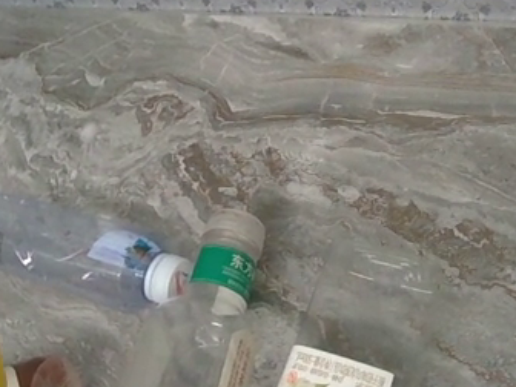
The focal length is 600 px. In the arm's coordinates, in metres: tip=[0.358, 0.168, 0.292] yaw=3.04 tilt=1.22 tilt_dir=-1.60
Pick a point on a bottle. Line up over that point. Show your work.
Bottle: at (185, 381)
Spot straight below the gripper: below the image
Gap right in the image ≈ -0.099 m
Gap up in the image ≈ 0.082 m
Image right, in the arm's axes = (cos(yaw), sin(yaw)) = (cos(3.04), sin(3.04)) = (-0.995, 0.101)
Image up, in the arm's axes = (-sin(yaw), cos(yaw)) = (-0.101, -0.995)
Move = gap right × image right + gap up × image up = -0.099 × (-0.995, 0.101) + 0.082 × (-0.101, -0.995) = (0.090, -0.092) m
Target = tip + move = (0.358, 0.168) + (0.090, -0.092) = (0.448, 0.076) m
Length of the move = √(0.090² + (-0.092)²) = 0.129 m
Lined up to begin with (within 0.02 m)? 0.129 ≥ 0.02, so no
